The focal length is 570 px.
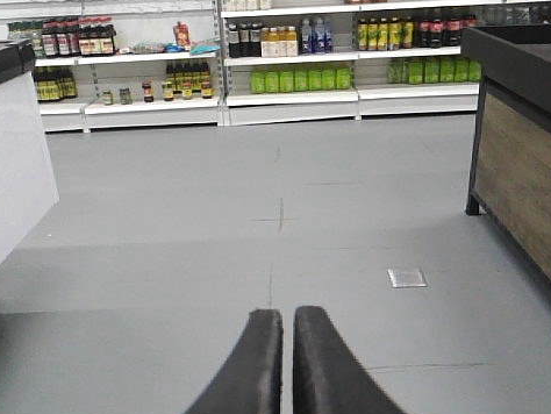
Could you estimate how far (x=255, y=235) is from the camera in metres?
2.367

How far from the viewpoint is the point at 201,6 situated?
402.4 centimetres

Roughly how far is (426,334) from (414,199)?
1.039 m

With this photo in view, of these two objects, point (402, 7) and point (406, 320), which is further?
point (402, 7)

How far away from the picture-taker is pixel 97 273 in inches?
83.93

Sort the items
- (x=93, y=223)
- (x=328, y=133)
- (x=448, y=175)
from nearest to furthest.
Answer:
1. (x=93, y=223)
2. (x=448, y=175)
3. (x=328, y=133)

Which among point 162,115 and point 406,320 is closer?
point 406,320

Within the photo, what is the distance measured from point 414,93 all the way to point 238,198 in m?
1.780

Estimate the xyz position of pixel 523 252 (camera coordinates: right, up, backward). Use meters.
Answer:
(0.807, -0.150, -1.877)

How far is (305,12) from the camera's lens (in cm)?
378.0

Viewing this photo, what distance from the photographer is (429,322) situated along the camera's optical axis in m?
1.739

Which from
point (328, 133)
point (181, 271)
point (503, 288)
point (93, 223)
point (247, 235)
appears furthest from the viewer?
point (328, 133)

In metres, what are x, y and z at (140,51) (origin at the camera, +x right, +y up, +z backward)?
(-0.923, 1.058, -3.953)

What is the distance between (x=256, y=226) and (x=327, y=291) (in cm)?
60.4

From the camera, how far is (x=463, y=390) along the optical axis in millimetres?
1465

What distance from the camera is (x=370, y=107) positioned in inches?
154.36

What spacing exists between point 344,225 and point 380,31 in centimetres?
195.3

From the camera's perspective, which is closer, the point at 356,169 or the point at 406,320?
the point at 406,320

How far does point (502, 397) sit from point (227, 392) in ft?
5.023

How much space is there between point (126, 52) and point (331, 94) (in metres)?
1.433

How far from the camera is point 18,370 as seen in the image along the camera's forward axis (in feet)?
5.385

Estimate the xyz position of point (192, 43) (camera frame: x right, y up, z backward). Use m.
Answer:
(-0.586, 1.152, -4.081)

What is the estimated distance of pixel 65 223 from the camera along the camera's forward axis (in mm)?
2572
